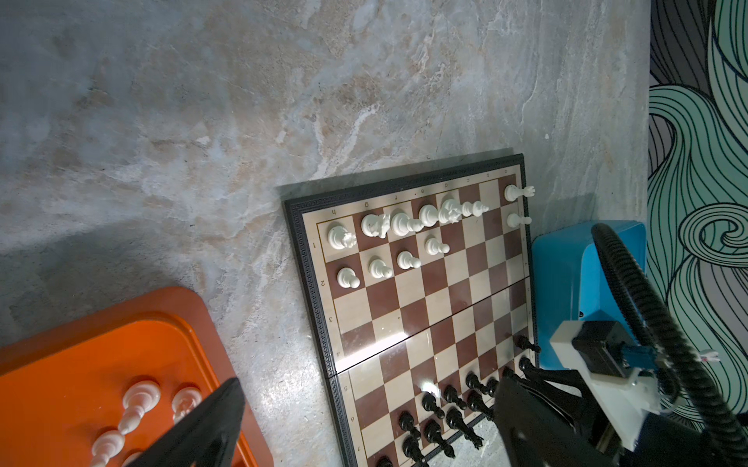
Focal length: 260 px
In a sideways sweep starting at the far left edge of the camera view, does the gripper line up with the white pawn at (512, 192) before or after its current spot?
after

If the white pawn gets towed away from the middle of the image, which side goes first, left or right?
right

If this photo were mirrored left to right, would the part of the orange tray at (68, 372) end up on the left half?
no

